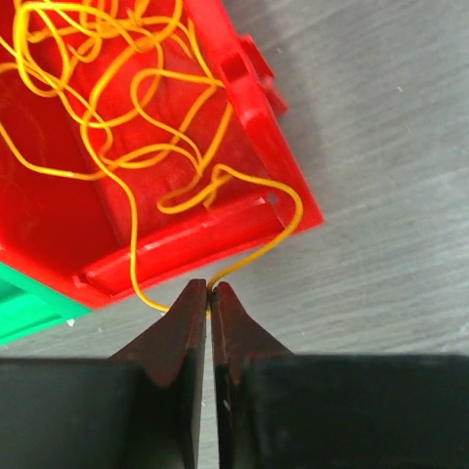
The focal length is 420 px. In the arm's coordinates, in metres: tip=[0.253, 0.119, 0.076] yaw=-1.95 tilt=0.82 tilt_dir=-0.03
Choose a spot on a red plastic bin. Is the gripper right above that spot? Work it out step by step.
Red plastic bin: pixel (49, 220)
Where the gripper would land: (255, 260)
Gap right in the image ≈ -0.081 m
Gap up in the image ≈ 0.022 m
Image right, in the arm's axes = (cos(yaw), sin(yaw)) = (cos(-1.95), sin(-1.95)) = (-0.370, -0.929)
Image up, in the arm's axes = (-sin(yaw), cos(yaw)) = (0.929, -0.370)
Move = gap right × image right + gap up × image up = -0.081 × (-0.370, -0.929) + 0.022 × (0.929, -0.370) = (0.050, 0.067) m
Goal = tip + move = (0.253, 0.119) + (0.050, 0.067) = (0.303, 0.186) m
Length of the move = √(0.050² + 0.067²) = 0.084 m
Lined up (within 0.02 m)? 0.084 ≥ 0.02, so no
